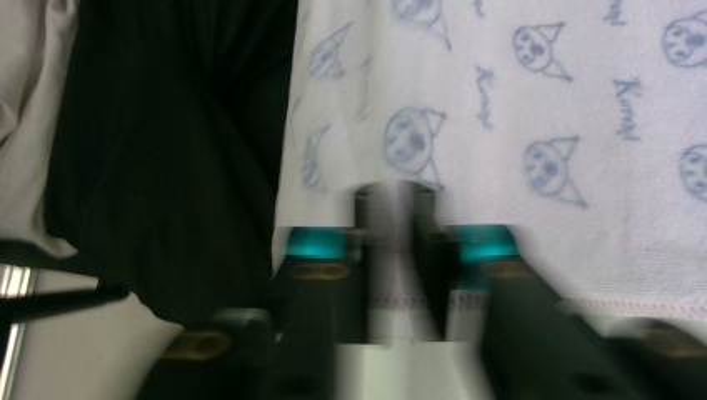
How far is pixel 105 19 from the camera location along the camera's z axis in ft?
1.08

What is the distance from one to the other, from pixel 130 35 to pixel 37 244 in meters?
0.21

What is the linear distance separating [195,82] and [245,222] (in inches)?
5.48

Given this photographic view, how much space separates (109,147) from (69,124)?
0.140ft

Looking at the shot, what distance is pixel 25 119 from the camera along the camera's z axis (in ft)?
0.97

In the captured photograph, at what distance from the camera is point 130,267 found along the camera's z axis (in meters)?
0.31

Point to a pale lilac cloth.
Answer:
(516, 107)

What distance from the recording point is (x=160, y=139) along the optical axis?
1.015ft

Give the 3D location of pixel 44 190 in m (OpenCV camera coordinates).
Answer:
(-0.272, -0.008, 0.317)

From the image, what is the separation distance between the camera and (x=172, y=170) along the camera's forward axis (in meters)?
0.31

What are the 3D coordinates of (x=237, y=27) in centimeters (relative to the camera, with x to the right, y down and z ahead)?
(-11.2, -16.7, 35.0)

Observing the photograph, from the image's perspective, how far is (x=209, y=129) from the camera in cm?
31.3

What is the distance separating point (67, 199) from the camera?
31.6 cm

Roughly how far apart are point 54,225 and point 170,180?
0.12 meters

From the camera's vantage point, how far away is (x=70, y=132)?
312 mm
